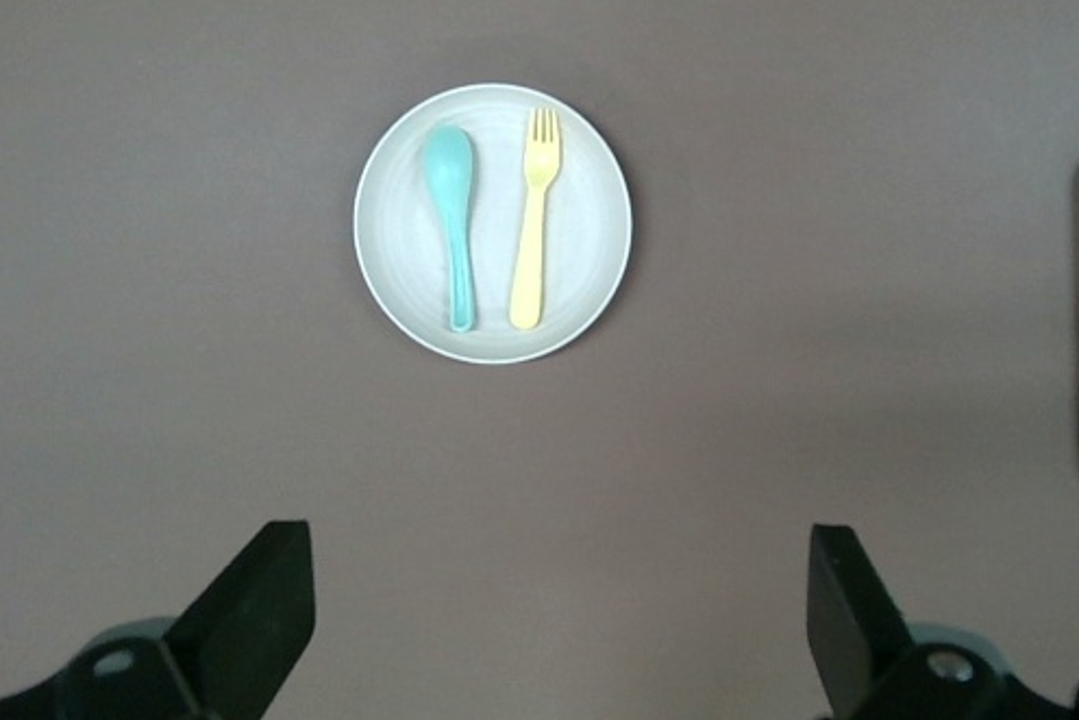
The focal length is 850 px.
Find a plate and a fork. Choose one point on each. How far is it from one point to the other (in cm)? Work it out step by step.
Plate: pixel (590, 227), depth ≈ 60.1 cm
Fork: pixel (534, 222), depth ≈ 59.8 cm
Difference across the image ≈ 4.0 cm
Depth difference = 60.1 - 59.8 = 0.3 cm
Distance = √(difference across the image² + depth difference²) = √(4.0² + 0.3²) = 4.0 cm
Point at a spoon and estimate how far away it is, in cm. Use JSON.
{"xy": [455, 222], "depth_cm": 59.8}
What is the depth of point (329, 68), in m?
0.609
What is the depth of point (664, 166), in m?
0.607
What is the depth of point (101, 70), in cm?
61.1
